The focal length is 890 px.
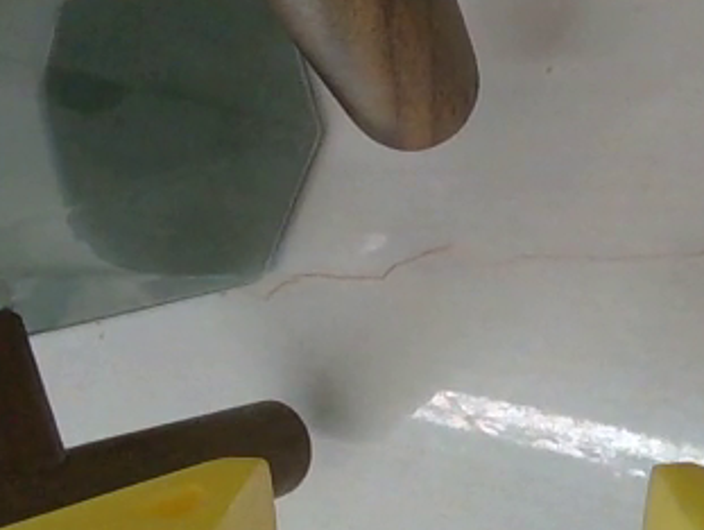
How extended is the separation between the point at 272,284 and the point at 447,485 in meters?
0.059

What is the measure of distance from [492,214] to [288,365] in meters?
0.063

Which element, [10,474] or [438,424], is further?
[438,424]

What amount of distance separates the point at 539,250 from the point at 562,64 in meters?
0.035

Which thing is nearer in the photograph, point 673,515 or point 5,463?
point 673,515

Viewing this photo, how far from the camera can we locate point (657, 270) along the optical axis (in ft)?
0.507

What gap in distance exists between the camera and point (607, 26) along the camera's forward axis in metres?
0.152

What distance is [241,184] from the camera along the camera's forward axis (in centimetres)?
17.9

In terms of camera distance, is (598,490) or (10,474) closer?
(10,474)

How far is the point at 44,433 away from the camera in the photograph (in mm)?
143

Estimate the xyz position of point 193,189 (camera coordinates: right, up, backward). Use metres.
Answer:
(-0.029, 0.014, -0.169)

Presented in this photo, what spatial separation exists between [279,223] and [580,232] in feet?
0.218

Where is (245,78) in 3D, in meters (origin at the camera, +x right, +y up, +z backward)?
(-0.020, 0.036, -0.173)

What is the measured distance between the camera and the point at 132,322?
0.234 m

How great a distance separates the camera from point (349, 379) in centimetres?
19.7

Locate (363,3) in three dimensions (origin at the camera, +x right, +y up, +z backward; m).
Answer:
(0.001, 0.027, -0.091)

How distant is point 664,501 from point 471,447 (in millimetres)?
97

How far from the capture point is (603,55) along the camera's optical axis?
0.505ft

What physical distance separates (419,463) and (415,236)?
0.048 meters

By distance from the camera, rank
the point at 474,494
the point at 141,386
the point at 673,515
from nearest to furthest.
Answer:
1. the point at 673,515
2. the point at 474,494
3. the point at 141,386

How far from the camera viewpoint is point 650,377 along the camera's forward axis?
15.8 centimetres

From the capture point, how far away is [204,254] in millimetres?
182

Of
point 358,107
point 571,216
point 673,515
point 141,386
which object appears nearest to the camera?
point 673,515
